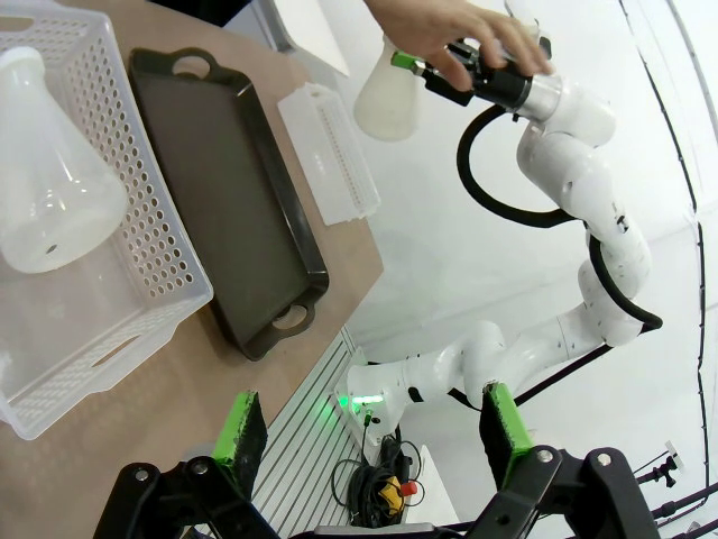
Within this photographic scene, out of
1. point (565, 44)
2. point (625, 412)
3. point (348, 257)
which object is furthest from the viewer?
point (625, 412)

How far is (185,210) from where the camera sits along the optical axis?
1.407 feet

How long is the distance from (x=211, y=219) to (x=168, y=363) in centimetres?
19.1

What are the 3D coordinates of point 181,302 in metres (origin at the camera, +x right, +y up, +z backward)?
(-0.151, -0.024, -0.324)

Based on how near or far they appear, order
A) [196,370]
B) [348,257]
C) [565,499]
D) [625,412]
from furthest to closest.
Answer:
[625,412] > [348,257] > [196,370] > [565,499]

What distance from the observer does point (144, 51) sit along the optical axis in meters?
0.378

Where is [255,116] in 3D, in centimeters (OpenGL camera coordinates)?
(-16.7, 25.6, -60.9)

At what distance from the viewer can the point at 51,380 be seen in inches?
8.98

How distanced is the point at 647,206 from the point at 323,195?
1.442 metres

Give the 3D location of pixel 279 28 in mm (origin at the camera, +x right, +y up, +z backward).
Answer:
(-224, 700, -997)

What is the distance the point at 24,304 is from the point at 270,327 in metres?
0.320

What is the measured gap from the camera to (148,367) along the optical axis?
0.328 meters

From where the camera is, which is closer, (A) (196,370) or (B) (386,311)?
(A) (196,370)

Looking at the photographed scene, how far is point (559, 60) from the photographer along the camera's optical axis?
1.300 meters

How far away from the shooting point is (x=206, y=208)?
1.530 feet

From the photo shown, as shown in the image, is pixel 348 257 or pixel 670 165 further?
pixel 670 165

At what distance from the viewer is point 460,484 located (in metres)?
2.028

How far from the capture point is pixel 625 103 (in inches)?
50.31

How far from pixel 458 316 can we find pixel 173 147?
1.665 metres

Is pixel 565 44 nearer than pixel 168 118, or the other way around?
pixel 168 118

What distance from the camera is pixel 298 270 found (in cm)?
63.5

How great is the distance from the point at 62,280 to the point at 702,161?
203.4cm

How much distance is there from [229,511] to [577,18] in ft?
5.845
